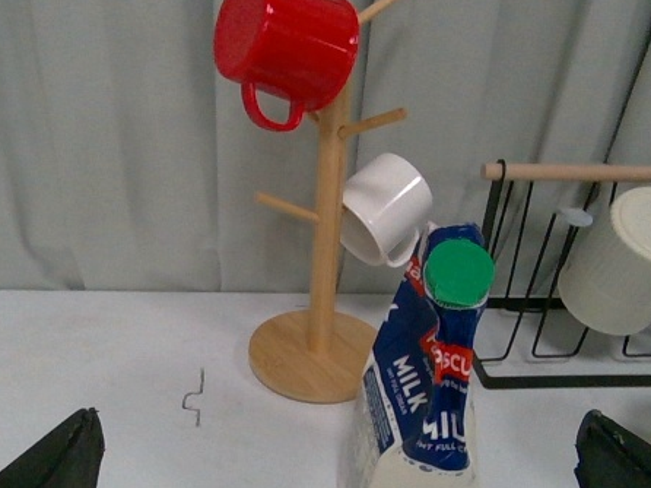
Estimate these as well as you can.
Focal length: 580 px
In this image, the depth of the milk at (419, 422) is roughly twenty-nine centimetres.
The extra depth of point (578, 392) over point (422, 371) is nineteen centimetres.
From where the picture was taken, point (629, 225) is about forty-four centimetres away.
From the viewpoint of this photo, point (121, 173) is fifty-two centimetres away.
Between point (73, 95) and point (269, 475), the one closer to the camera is point (269, 475).
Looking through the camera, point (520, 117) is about fifty-four centimetres away.
